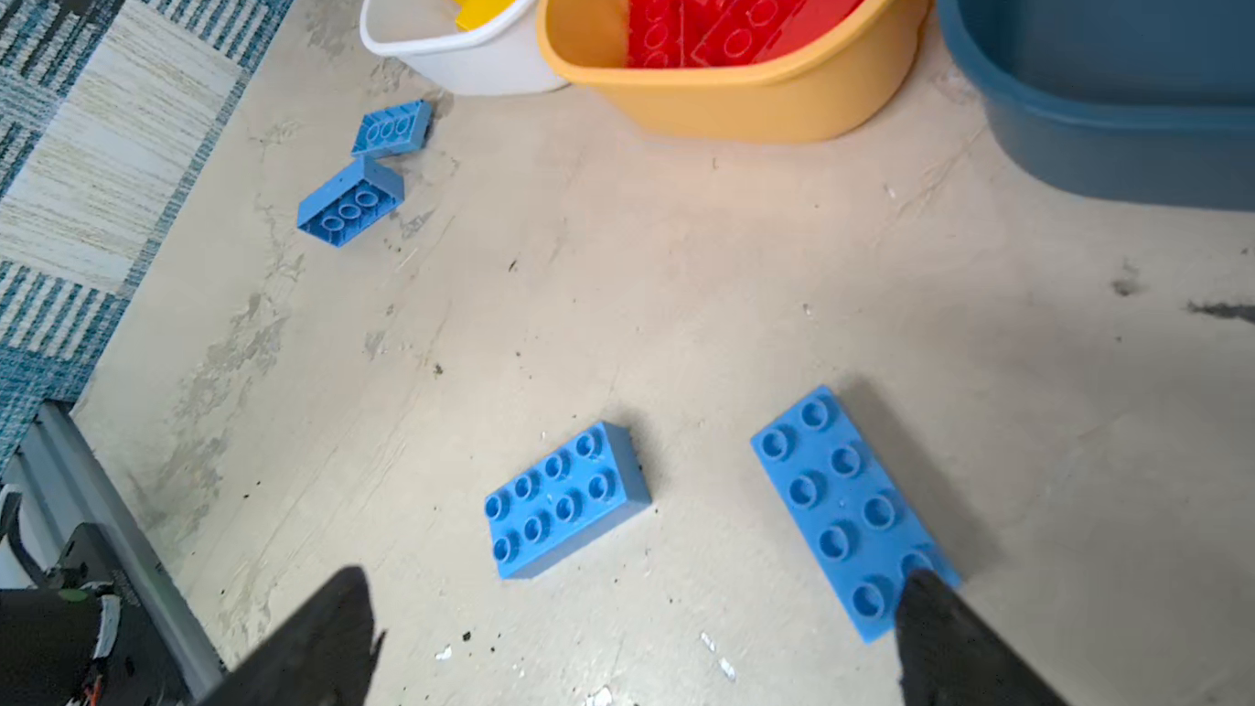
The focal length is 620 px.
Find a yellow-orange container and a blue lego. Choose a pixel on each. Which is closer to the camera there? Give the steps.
Yellow-orange container: pixel (794, 100), depth ≈ 22.2 cm
Blue lego: pixel (867, 538), depth ≈ 18.5 cm
Compare the depths: 18.5 < 22.2
Answer: blue lego
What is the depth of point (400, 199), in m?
0.402
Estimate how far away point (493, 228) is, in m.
0.350
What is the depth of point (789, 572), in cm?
21.0
